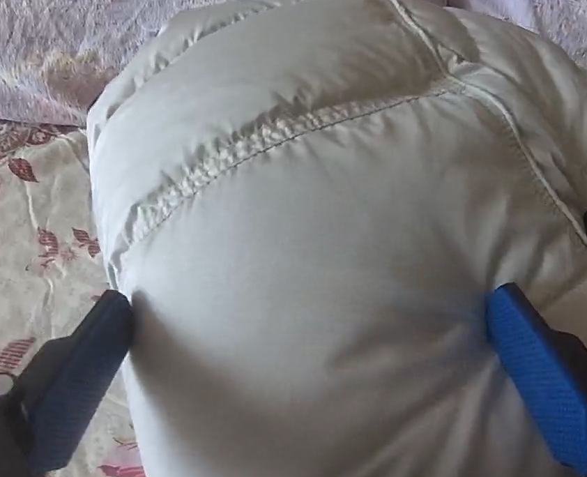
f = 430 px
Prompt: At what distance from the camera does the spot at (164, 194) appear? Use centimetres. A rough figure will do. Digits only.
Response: 13

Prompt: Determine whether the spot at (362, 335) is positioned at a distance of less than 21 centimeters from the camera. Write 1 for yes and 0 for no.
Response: 1

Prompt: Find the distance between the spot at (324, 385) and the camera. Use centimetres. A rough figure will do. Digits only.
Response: 10

